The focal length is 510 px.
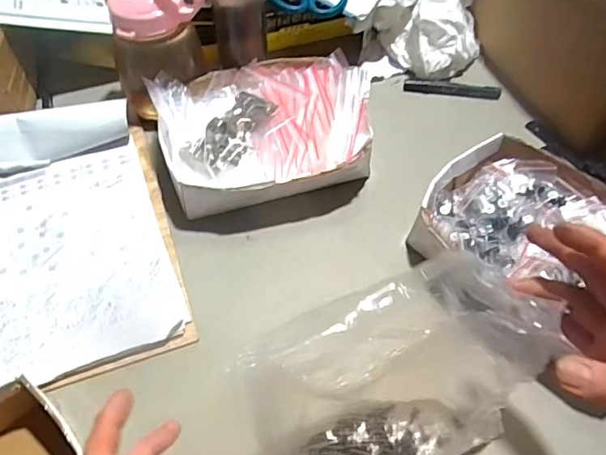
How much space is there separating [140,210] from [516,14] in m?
0.544

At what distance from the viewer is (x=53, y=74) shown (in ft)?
2.305

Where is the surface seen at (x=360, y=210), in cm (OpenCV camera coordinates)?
(6.7, -2.0, 60.6)

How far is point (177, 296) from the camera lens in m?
0.526

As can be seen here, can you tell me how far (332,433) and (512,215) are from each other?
29.0cm

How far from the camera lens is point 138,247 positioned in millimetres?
552

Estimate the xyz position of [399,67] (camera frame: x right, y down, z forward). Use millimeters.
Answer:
(139, -233, 745)

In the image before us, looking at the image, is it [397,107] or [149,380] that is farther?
[397,107]

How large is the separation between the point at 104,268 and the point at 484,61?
60.8 cm

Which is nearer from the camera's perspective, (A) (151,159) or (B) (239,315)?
(B) (239,315)

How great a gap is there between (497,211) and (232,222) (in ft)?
0.956

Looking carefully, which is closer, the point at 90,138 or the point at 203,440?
the point at 203,440

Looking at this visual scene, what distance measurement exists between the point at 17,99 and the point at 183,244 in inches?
11.32

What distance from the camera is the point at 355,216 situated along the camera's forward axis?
23.73 inches

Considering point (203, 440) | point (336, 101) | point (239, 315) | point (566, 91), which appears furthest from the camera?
point (566, 91)

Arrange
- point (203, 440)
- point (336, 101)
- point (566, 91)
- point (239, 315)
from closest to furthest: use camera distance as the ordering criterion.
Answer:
point (203, 440)
point (239, 315)
point (336, 101)
point (566, 91)

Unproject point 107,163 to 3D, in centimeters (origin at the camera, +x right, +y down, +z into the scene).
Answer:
(-24.0, -7.8, 61.5)

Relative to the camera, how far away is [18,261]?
1.745ft

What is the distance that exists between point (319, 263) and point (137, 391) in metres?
0.227

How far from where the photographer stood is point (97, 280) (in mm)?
530

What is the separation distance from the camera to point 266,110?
61.8 centimetres

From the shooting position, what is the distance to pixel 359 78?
585mm

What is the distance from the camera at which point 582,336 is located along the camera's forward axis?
1.213ft
